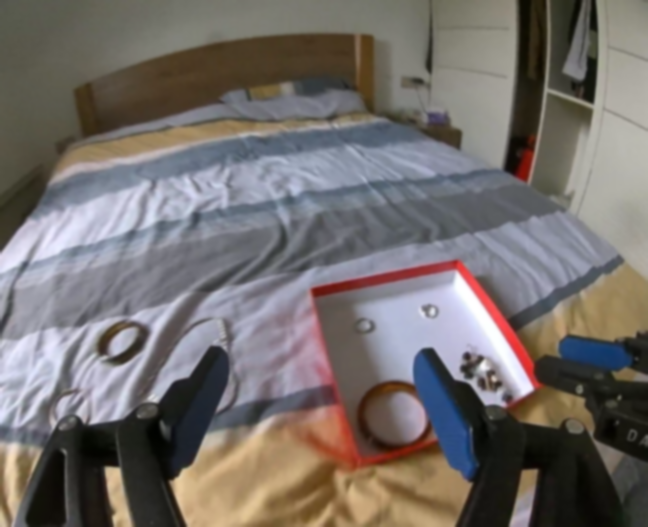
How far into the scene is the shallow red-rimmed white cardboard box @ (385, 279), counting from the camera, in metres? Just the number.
0.368
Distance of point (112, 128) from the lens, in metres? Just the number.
1.314
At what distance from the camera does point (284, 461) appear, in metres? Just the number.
0.214
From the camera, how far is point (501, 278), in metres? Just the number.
0.397
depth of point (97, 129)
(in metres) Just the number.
1.282
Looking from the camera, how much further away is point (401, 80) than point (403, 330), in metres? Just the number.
1.395
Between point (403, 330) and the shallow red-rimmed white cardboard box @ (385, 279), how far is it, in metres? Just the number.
0.067
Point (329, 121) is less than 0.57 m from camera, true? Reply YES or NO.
NO
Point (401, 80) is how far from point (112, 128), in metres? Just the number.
1.890
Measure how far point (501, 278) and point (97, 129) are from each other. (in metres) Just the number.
2.035
